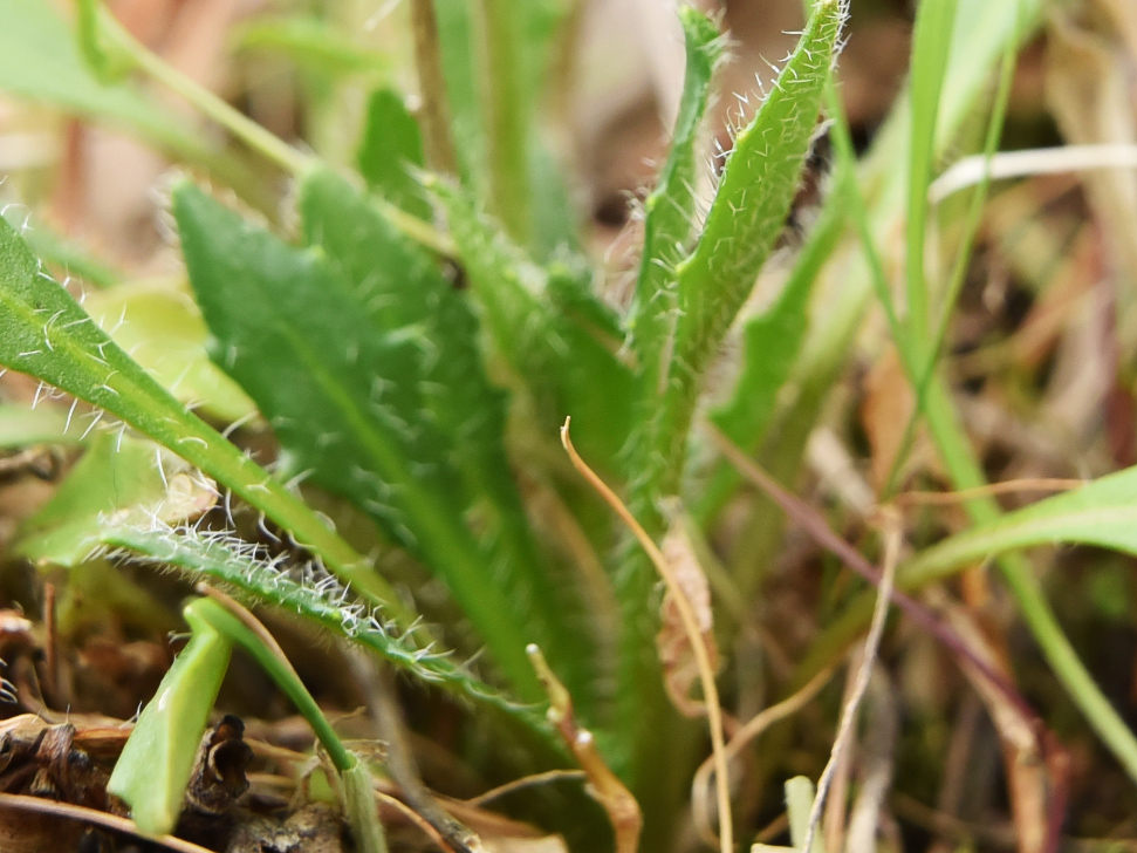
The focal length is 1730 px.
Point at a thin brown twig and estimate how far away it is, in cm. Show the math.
Location: (912, 613)
Edges: (707, 421), (1066, 811)
Apparent size = sqrt((1066 - 707)^2 + (811 - 421)^2) = 530 px
Real size ≈ 3.7 cm
Depth = focal length * real size / apparent size = 1730 * 3.7 / 530 = 12.1 cm
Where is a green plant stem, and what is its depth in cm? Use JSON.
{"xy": [324, 735], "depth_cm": 9.7}
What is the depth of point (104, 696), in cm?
11.4
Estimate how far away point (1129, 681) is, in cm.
13.7
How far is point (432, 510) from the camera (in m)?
0.119
